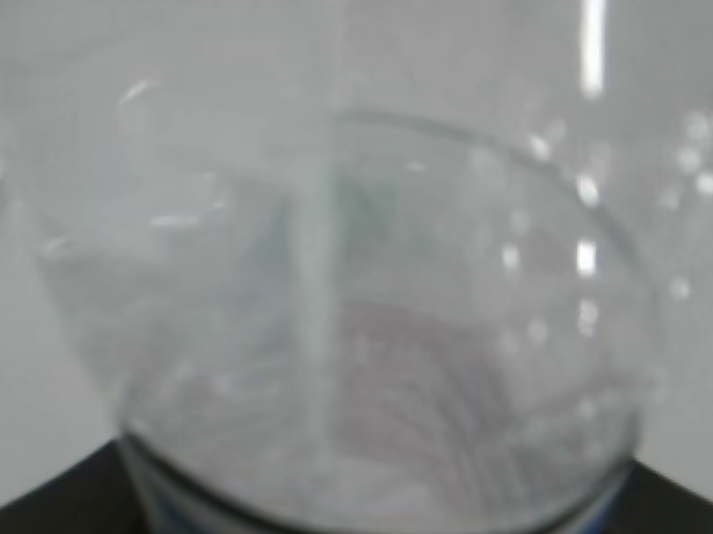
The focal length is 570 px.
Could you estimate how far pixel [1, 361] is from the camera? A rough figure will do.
Approximately 0.40 metres

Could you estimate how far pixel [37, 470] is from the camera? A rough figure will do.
Approximately 0.36 metres

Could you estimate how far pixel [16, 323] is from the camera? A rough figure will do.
Approximately 0.42 metres

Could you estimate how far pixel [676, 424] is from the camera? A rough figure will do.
Approximately 0.36 metres

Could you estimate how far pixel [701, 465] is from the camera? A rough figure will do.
Approximately 0.34 metres

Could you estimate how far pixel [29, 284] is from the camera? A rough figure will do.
Approximately 0.44 metres

